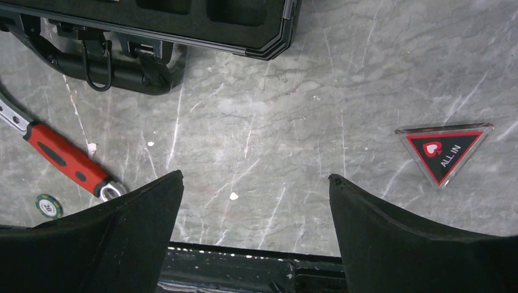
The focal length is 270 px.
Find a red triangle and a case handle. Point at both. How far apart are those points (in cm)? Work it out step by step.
Red triangle: pixel (444, 149), depth ≈ 21.9 cm
Case handle: pixel (116, 70), depth ≈ 23.7 cm
Offset across the image ≈ 29.2 cm
Depth offset = 23.7 - 21.9 = 1.8 cm
Total distance = sqrt(offset across the image^2 + depth offset^2) = sqrt(29.2^2 + 1.8^2) = 29.3 cm
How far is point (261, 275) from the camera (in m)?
0.325
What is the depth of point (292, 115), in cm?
24.2
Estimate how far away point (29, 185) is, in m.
0.353
